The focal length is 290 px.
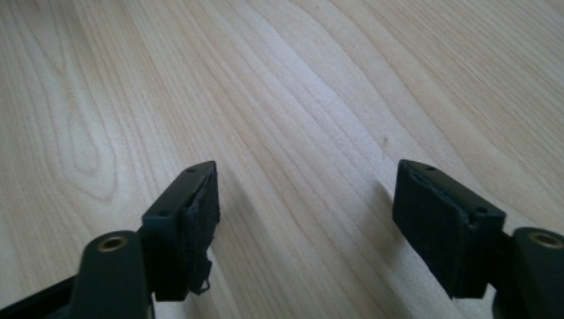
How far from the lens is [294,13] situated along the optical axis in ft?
0.460

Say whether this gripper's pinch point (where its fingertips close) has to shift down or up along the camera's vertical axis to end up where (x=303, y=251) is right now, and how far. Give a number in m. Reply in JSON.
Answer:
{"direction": "down", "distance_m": 0.026}

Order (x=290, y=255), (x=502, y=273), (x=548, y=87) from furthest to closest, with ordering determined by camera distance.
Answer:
(x=548, y=87) > (x=290, y=255) > (x=502, y=273)

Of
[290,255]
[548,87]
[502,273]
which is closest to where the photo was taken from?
[502,273]

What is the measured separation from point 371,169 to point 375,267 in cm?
3.6

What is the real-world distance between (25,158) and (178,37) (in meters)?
0.081

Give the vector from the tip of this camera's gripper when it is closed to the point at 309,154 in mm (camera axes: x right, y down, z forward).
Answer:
(2, -8, 2)

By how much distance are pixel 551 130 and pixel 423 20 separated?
0.238 ft

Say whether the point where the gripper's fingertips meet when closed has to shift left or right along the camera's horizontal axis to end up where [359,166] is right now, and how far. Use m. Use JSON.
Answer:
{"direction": "right", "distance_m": 0.022}

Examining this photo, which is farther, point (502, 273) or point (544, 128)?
point (544, 128)

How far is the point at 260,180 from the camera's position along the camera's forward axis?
0.111m

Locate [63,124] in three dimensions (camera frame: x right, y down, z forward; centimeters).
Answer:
(-9.1, -1.5, 12.0)

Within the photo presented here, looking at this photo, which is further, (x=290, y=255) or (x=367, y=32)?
(x=367, y=32)

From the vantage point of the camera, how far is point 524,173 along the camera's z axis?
111mm

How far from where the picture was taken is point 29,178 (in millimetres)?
112

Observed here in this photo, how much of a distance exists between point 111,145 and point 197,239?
7.3 centimetres

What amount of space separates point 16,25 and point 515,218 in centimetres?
23.3

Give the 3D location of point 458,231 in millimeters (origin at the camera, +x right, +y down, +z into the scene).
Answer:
(39, 16, 63)

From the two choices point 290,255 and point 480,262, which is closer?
point 480,262

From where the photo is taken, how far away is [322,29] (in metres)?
0.137

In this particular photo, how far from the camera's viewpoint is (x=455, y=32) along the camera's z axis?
0.136 metres

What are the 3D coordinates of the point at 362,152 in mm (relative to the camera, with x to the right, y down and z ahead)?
(32, -3, 115)

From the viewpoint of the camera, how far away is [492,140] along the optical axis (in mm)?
116

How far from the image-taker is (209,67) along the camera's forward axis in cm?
12.9

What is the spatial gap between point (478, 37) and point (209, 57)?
4.95 inches

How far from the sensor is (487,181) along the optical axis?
11.0 cm

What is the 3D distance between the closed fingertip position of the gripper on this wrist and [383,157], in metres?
0.032
